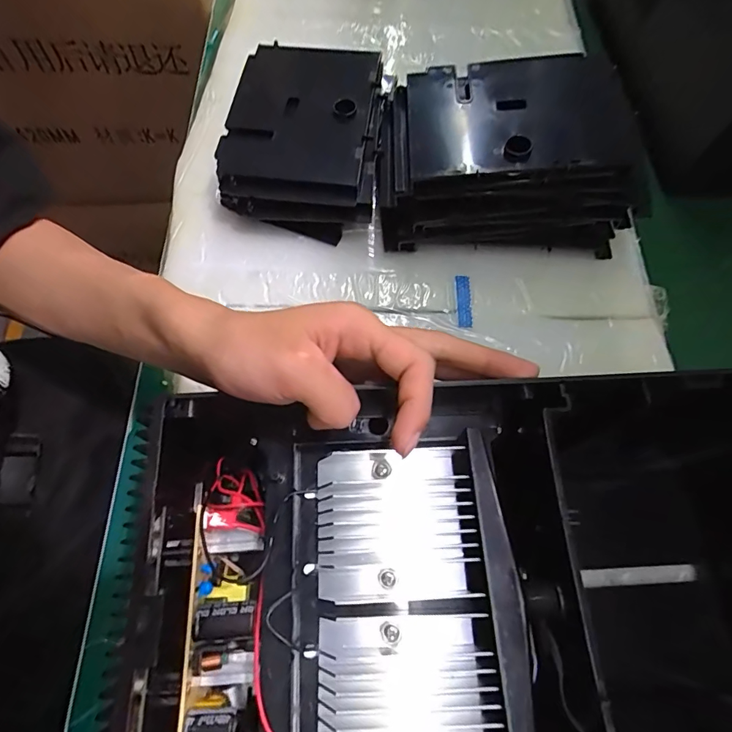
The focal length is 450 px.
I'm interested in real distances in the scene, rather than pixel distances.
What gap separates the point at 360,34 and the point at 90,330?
0.499m

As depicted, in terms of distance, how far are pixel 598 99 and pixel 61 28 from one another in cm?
60.8

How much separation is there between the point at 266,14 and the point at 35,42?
0.928 ft

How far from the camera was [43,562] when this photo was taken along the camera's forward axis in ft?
1.024

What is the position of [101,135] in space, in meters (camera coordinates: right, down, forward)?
(-0.397, -0.346, 0.675)

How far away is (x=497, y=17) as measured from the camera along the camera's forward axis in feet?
1.782

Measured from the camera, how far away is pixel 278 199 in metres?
0.378

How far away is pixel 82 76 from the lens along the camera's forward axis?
23.32 inches

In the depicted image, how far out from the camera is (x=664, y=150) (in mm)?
391

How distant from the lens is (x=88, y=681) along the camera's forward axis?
0.929 ft

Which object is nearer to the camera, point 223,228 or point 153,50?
point 223,228

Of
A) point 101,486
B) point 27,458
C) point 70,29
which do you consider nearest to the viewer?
point 27,458

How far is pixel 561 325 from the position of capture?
0.380 meters

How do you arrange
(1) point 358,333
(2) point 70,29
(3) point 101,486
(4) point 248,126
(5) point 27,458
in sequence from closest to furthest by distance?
(1) point 358,333
(5) point 27,458
(3) point 101,486
(4) point 248,126
(2) point 70,29

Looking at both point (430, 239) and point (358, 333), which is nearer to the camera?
point (358, 333)

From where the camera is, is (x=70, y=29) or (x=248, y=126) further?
(x=70, y=29)

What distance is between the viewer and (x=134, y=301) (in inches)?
9.35

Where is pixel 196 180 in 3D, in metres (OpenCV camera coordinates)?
(-0.157, -0.171, 0.416)

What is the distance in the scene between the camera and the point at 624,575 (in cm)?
30.1

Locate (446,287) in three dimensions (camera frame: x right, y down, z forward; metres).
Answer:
(0.069, -0.068, 0.386)

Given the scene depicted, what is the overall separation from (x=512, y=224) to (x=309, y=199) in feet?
0.555

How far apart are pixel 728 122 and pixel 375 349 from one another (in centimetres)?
38.1

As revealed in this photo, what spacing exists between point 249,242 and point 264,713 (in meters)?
0.338
